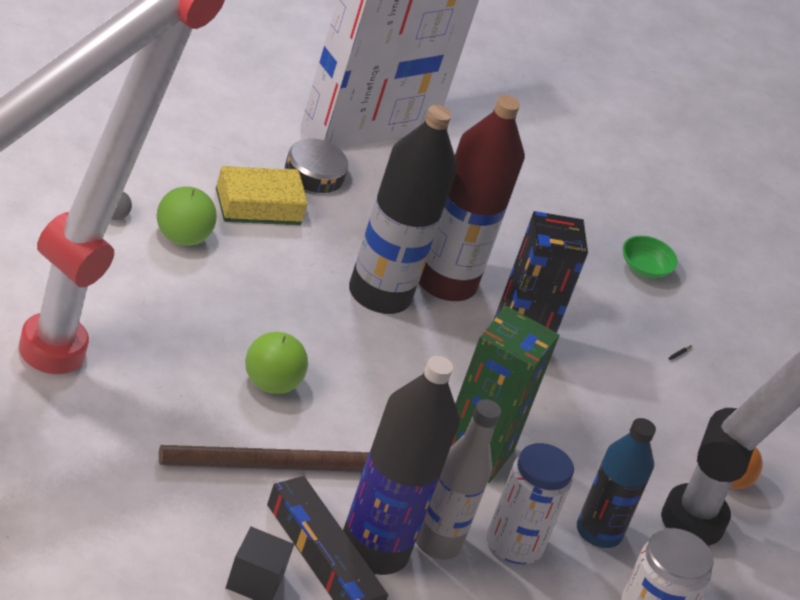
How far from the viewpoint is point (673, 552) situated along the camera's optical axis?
3471 mm

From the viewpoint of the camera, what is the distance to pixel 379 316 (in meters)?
3.82

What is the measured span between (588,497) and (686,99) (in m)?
0.97

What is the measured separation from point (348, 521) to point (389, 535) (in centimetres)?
6.3

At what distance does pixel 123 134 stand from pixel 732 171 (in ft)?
3.89

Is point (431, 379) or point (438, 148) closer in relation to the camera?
point (431, 379)

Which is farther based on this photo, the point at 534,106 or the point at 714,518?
the point at 534,106

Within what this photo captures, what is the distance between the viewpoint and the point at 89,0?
4.17 m

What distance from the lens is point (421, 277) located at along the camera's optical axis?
152.67 inches

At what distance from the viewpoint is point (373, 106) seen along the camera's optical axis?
4.03 m

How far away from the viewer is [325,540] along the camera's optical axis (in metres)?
3.43

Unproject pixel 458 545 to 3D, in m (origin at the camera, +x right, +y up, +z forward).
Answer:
(0.071, -0.298, 3.508)

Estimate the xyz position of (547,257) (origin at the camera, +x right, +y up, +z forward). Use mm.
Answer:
(189, 54, 3699)

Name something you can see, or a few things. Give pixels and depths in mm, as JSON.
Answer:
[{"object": "can", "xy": [318, 165], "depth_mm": 3963}, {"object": "bottle", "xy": [475, 204], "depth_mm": 3765}]

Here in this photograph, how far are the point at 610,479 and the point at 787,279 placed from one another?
682mm

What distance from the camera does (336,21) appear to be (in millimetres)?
3940

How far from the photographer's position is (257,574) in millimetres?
3361
